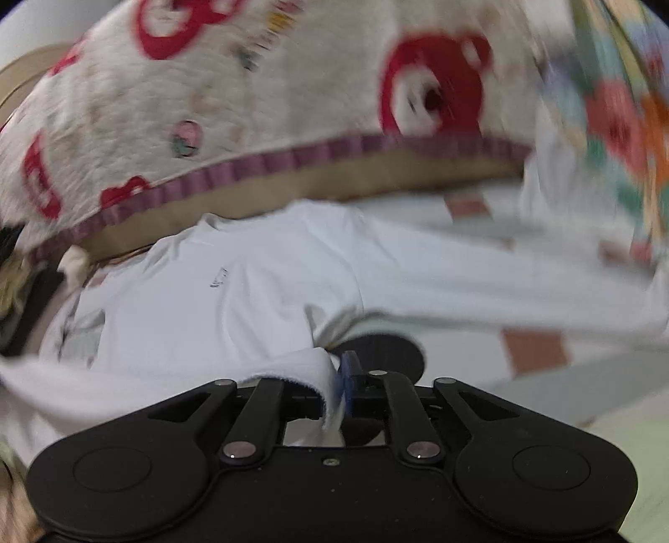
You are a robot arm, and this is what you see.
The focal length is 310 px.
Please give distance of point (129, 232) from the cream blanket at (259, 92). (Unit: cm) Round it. 46
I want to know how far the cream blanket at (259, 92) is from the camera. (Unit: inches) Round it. 16
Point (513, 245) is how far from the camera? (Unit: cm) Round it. 37
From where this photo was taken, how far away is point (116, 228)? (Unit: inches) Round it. 24
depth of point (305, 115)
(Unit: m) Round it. 0.44
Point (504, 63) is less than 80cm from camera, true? Yes.
